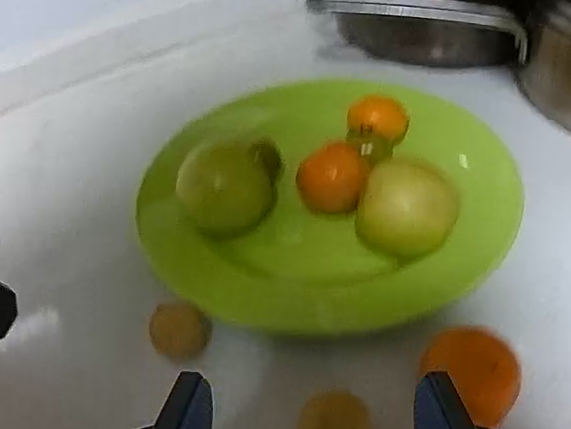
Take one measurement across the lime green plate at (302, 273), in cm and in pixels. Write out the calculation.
Real size ≈ 21.3 cm
Edge pixels: (136, 207), (522, 207)
Size in pixels = 522 - 136 = 386 px
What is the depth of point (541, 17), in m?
0.318
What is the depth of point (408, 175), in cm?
24.0
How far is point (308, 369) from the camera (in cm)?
22.7
